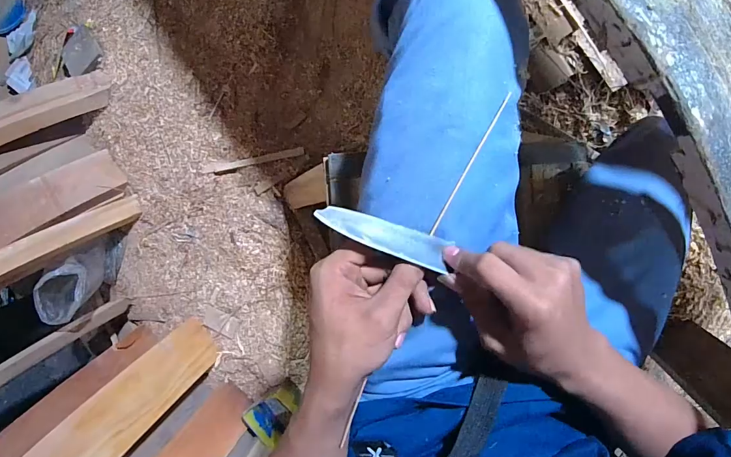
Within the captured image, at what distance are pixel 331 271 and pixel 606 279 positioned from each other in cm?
27.8

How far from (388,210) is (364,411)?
182 mm

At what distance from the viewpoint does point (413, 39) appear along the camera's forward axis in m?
0.298

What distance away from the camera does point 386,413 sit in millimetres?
331

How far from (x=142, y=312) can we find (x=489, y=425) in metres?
0.982

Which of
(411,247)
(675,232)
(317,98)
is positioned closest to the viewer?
(411,247)

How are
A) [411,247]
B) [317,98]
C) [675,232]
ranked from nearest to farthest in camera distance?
[411,247] → [675,232] → [317,98]

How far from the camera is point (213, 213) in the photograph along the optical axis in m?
0.863

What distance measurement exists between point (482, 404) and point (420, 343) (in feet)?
0.245

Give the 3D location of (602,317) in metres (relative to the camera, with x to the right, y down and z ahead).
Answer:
(0.239, 0.092, 0.349)

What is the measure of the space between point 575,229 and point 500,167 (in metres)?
0.179

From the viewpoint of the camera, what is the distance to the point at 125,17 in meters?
0.881

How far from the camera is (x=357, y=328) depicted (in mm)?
271

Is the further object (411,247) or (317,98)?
(317,98)

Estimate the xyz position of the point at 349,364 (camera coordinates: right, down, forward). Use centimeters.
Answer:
(-1.2, 9.6, 27.4)

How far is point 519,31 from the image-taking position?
0.292 metres

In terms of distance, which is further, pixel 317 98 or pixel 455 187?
pixel 317 98

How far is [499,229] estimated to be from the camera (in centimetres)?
31.6

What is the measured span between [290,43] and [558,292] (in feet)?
2.628

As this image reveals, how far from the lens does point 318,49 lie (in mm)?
831

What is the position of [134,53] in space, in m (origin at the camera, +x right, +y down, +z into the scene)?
(-0.642, -0.468, 0.887)

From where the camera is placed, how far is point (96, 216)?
0.821 m

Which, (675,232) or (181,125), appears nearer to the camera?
(675,232)
